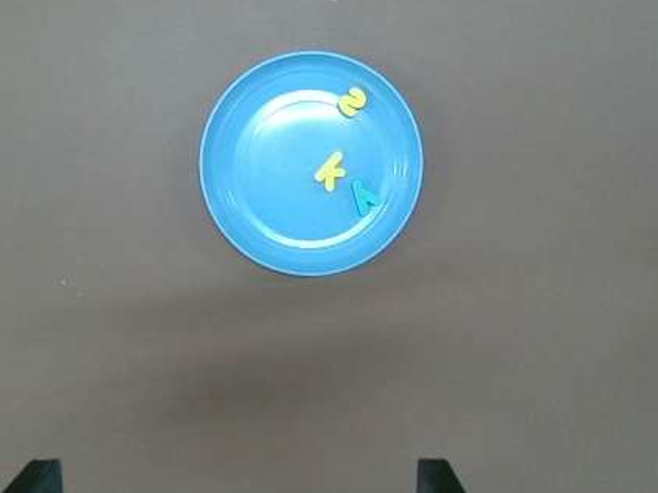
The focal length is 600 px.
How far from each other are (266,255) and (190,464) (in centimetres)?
22.9

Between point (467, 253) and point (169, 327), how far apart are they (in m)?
0.29

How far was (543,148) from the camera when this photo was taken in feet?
1.89

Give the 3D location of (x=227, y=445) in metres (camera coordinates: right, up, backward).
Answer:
(-0.101, -0.197, -0.588)

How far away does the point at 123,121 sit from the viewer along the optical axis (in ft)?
1.74

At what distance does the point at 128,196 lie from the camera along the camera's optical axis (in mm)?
541

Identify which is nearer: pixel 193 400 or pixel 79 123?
pixel 79 123

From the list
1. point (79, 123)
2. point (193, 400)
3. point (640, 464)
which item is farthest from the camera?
point (640, 464)

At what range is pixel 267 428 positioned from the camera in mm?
590

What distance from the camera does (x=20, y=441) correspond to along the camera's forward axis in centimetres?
56.6

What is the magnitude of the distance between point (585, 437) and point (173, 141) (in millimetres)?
501

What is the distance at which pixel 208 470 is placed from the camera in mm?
591

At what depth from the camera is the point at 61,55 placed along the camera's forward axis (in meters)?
0.52

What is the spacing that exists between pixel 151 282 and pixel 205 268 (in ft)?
0.17

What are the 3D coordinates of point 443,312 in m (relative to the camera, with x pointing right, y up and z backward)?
(0.108, -0.063, -0.590)

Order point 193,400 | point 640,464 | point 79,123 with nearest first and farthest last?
point 79,123 < point 193,400 < point 640,464

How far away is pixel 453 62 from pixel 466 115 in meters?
0.05

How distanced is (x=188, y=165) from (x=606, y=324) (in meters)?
0.43

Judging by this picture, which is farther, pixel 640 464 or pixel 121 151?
pixel 640 464

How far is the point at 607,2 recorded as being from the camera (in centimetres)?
56.0

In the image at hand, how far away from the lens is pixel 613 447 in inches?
24.82

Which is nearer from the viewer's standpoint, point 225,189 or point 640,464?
point 225,189

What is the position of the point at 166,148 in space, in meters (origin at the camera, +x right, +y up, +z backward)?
(-0.148, 0.090, -0.538)
